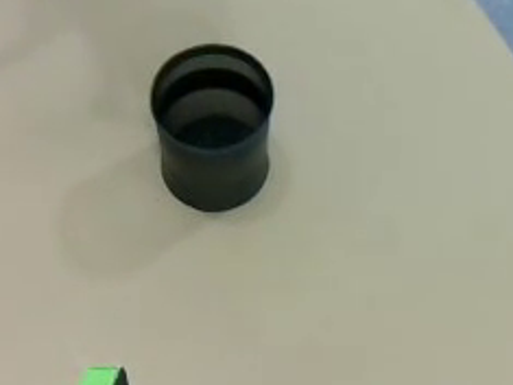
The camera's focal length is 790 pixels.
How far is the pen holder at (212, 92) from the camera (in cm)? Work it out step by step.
Physical span ≈ 12.2 cm
Edges: (211, 44), (211, 211)
Span in the image = 211 - 44 = 167 px
Distance from the camera = focal length × physical span / span in the image = 790 × 12.2 / 167 = 57.7 cm
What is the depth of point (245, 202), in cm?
59.1
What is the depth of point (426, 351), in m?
0.551
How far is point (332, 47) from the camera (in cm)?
66.4
